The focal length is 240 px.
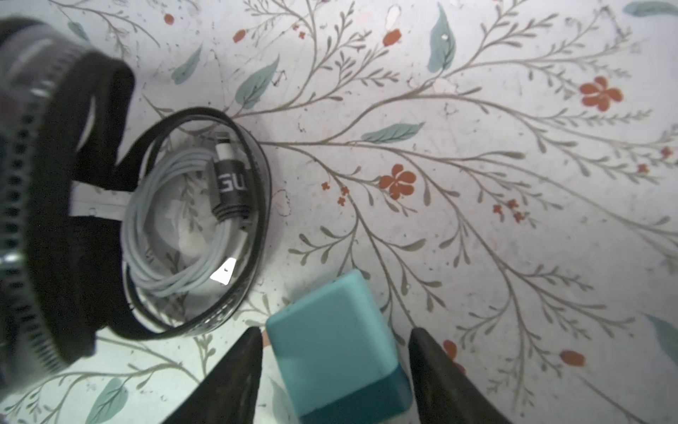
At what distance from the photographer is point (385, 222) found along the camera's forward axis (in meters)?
0.11

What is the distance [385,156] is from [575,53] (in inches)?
3.52

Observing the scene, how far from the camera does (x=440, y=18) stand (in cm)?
11.3

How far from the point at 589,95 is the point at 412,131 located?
7.3 centimetres

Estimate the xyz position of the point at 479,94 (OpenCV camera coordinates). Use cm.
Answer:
(6.5, -4.8, 10.7)

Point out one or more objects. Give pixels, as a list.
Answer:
- pale cable (176, 256)
- loose teal charger (323, 312)

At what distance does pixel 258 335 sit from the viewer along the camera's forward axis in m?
0.09

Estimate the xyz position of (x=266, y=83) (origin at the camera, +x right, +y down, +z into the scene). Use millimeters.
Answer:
(-37, -62, 126)

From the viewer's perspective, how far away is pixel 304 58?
0.405 feet

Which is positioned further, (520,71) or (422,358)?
(520,71)

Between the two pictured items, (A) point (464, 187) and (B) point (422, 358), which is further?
(A) point (464, 187)

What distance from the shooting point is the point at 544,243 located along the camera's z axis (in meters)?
0.10

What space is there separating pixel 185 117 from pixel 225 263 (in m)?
0.07

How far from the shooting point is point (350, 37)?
0.394 feet

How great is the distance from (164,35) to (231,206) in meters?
0.12

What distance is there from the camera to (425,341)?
3.33 inches

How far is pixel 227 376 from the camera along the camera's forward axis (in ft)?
0.23

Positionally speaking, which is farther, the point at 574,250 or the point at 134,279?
the point at 134,279
